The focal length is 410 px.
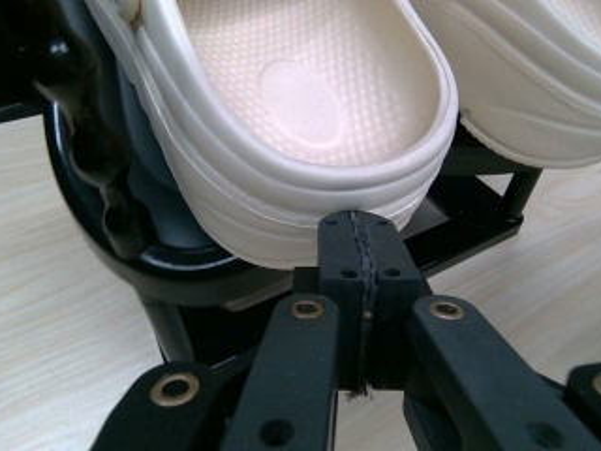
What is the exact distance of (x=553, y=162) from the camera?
0.17 metres

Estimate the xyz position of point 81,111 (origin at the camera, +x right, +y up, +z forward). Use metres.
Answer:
(-0.061, 0.032, 0.115)

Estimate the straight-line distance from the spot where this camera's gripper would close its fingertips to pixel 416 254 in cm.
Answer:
17.6

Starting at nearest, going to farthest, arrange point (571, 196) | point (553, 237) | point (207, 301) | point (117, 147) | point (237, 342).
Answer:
point (117, 147) → point (207, 301) → point (237, 342) → point (553, 237) → point (571, 196)

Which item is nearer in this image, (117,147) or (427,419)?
(427,419)

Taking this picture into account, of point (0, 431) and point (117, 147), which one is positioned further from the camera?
point (0, 431)

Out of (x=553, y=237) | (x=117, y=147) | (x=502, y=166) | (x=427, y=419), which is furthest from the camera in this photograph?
(x=553, y=237)

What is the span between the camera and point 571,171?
36.3 cm

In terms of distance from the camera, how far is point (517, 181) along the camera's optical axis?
0.911ft

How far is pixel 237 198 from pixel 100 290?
0.22 m

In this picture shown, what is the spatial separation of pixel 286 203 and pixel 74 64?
0.218ft

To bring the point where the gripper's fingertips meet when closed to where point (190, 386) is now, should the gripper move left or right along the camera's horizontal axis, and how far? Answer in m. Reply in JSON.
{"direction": "left", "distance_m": 0.030}

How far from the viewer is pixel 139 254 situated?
15.2 centimetres

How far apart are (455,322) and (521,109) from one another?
0.13 metres

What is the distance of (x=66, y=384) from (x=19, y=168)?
0.746ft

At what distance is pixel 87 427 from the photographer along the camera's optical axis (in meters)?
0.21

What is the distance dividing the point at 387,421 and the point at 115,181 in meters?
0.18

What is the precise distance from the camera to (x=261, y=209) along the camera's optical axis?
0.331 ft

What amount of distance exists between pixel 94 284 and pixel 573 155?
0.930 ft

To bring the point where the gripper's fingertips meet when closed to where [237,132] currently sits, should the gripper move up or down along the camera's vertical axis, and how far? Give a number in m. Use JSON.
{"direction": "up", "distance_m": 0.028}

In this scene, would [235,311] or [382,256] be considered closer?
[382,256]

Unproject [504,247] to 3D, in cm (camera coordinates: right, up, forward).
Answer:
(15.3, -1.6, 29.8)

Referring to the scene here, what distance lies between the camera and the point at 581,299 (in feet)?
0.87

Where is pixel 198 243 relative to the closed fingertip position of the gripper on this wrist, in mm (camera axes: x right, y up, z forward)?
(-53, 1, 43)

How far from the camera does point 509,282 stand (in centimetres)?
27.6

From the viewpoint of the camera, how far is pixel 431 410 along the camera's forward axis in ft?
0.23

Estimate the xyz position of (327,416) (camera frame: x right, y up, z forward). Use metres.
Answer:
(0.003, -0.024, 0.051)
